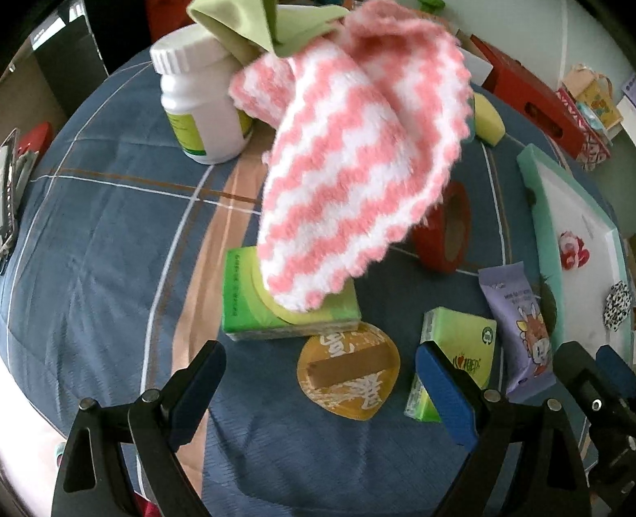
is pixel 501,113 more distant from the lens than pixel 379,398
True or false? true
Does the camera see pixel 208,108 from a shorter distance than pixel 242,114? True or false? true
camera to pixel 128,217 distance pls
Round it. approx. 14 centimetres
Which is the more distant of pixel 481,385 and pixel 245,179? pixel 245,179
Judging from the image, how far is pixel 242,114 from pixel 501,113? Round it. approx. 36 centimetres
